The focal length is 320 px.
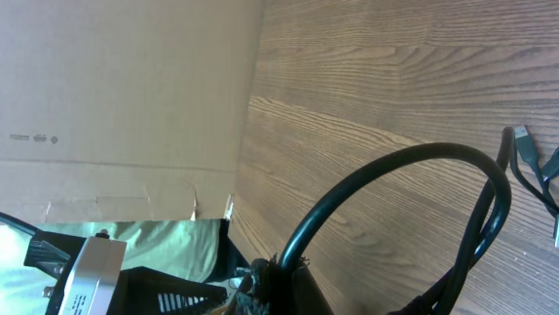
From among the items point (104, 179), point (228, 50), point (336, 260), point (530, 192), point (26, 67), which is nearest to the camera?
point (530, 192)

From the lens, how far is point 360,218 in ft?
1.65

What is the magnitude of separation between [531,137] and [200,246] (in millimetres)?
875

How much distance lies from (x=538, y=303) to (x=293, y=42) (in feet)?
2.00

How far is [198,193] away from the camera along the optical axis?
2.910 feet

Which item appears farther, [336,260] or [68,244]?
[336,260]

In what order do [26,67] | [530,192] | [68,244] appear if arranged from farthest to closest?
1. [26,67]
2. [530,192]
3. [68,244]

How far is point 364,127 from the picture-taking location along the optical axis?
0.51 m

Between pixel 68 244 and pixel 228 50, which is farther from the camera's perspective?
pixel 228 50

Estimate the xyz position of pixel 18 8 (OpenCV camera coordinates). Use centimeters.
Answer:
(-50.9, -29.2, 62.9)

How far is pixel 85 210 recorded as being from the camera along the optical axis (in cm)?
76.5

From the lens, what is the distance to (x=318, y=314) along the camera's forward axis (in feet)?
0.20

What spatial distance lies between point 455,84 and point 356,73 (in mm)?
178

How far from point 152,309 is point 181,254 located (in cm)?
73.0

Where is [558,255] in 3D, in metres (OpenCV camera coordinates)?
(0.263, 0.092, 0.287)

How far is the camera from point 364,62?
1.689 ft

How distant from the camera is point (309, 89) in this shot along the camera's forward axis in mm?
643

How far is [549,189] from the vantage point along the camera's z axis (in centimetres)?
29.6

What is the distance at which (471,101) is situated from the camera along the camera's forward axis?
1.192 feet

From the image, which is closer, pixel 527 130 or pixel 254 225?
pixel 527 130

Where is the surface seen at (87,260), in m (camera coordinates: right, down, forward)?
(-0.106, 0.057, 0.175)

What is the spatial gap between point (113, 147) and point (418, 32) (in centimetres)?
69.4

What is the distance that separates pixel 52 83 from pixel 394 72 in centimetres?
69.1
